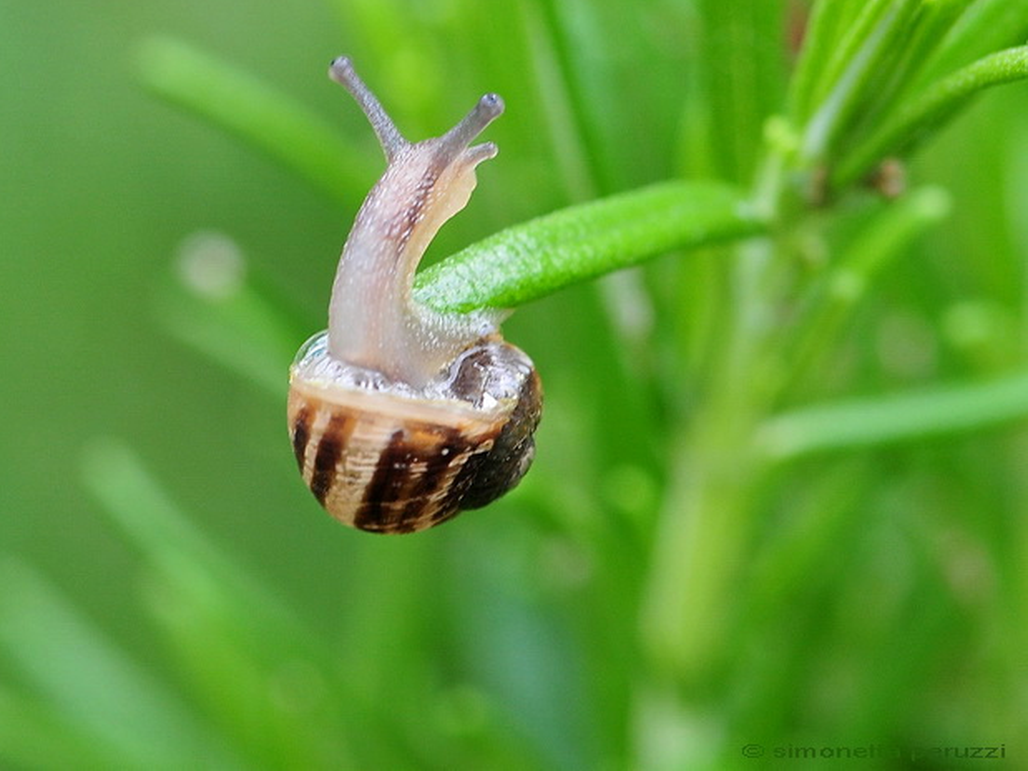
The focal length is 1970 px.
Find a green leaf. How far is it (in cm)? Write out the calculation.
Position in the image: (587, 245)
Edge pixels: (417, 291), (743, 201)
Span in pixels = √((743 - 417)² + (291 - 201)²) = 338 px
Physical span ≈ 1.4 cm
Distance = focal length · physical span / span in pixels = 1970 · 1.4 / 338 = 8.2 cm
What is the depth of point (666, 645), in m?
0.104
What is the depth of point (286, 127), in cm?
10.4
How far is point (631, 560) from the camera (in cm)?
10.4
